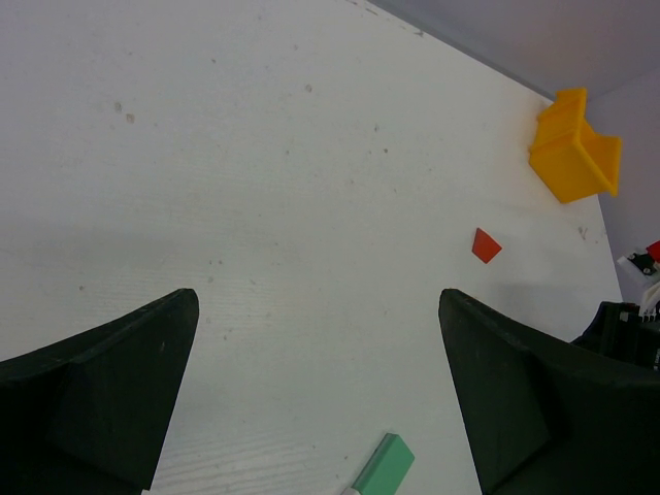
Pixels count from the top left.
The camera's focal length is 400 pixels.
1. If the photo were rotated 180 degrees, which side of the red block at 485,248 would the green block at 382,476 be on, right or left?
right
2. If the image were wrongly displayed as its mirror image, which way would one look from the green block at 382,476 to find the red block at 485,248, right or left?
left
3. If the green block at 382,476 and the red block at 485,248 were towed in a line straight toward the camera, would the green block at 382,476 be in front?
yes
